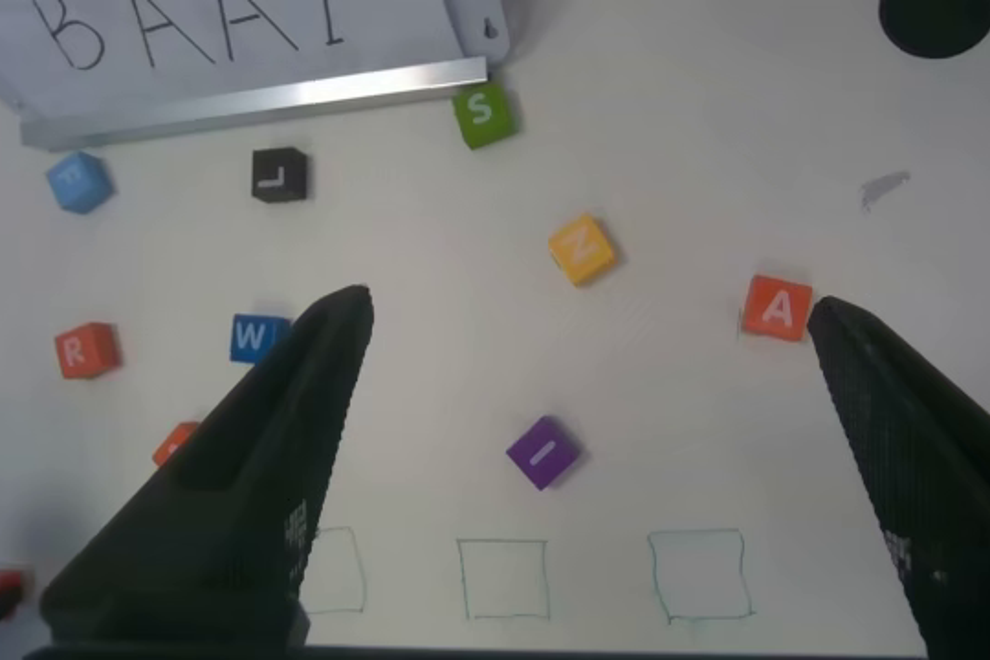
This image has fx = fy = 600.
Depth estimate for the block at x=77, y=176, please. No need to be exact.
39 cm

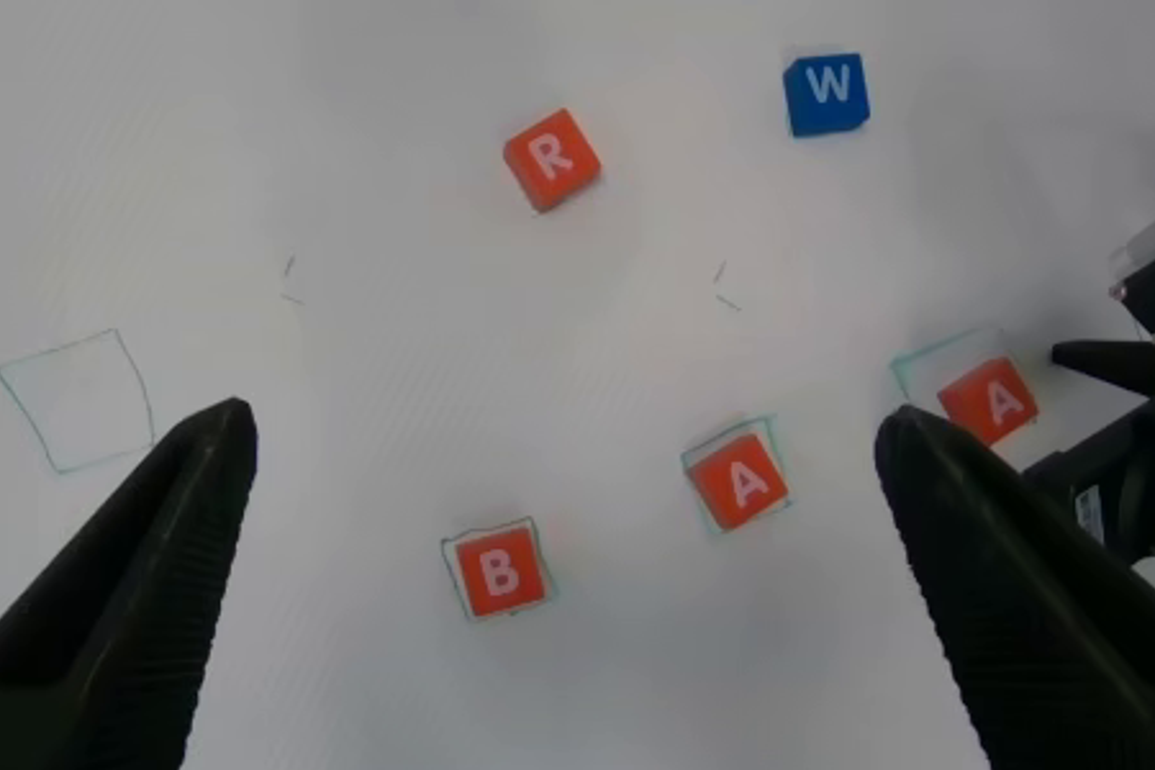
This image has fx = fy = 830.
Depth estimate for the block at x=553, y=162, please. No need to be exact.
34 cm

